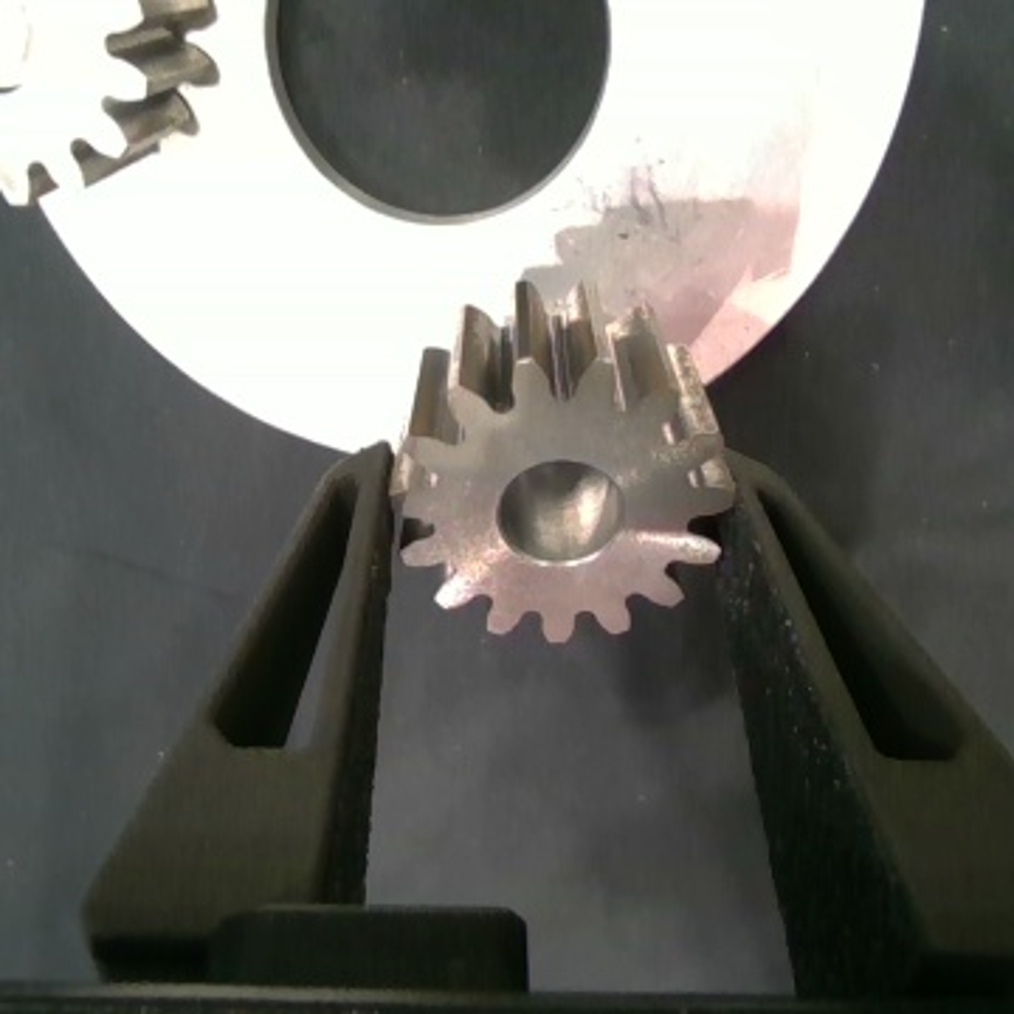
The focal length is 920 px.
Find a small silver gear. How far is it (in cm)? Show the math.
Position in the image: (606, 423)
Opposite edges: (408, 427), (728, 507)
Size in pixels = √((728 − 408)² + (507 − 427)²) = 330 px
Real size ≈ 3.9 cm
Distance from the camera = focal length × real size ÷ size in pixels = 920 × 3.9 ÷ 330 = 10.9 cm
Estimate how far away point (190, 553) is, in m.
0.190
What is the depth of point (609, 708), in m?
0.207
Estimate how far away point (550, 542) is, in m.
0.116
